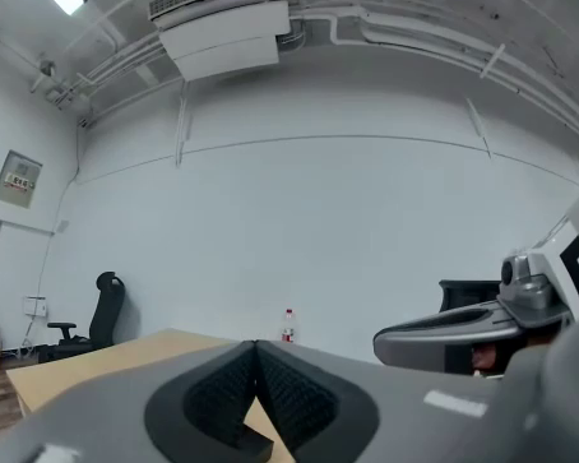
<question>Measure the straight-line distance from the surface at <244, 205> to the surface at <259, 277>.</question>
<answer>50 cm</answer>
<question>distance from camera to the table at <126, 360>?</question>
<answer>53 cm</answer>
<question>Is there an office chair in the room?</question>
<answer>Yes, a black one.</answer>
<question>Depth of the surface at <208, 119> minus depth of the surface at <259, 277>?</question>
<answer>41 cm</answer>
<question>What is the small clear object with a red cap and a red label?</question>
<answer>It is a plastic bottle.</answer>
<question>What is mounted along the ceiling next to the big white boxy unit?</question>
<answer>White pipes</answer>
